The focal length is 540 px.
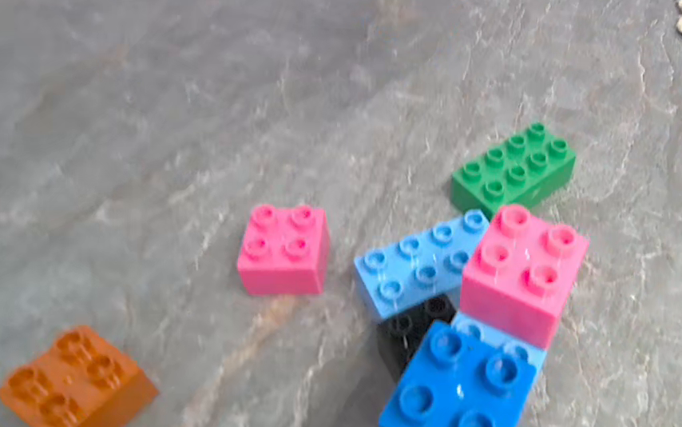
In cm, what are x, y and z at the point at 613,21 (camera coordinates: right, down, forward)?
(21.0, -14.2, 38.6)

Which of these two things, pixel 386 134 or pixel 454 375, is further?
pixel 386 134

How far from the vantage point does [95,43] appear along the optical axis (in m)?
0.396

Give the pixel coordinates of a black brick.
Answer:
(409, 333)

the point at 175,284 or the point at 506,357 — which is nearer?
the point at 506,357

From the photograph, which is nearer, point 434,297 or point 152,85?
point 434,297

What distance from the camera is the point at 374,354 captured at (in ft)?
0.760

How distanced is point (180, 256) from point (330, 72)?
0.485ft

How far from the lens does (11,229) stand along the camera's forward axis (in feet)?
0.984

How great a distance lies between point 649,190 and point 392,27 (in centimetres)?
21.0

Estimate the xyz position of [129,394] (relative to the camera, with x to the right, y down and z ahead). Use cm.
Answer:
(-7.1, 6.2, 22.4)

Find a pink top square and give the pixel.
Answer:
[525, 273]

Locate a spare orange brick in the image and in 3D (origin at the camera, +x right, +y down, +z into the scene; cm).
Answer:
(74,389), at (-8.7, 5.8, 22.1)

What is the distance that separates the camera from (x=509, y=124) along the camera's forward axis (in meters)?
0.318

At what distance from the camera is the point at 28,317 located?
0.267 meters

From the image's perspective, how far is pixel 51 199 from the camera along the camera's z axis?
31.0 cm

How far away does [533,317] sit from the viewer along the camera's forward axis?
15.2 cm

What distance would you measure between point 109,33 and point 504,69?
0.816 ft

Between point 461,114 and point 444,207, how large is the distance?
74 millimetres

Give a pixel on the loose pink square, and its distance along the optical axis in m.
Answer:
[283,249], 0.249 m

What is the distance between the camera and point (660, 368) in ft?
0.676
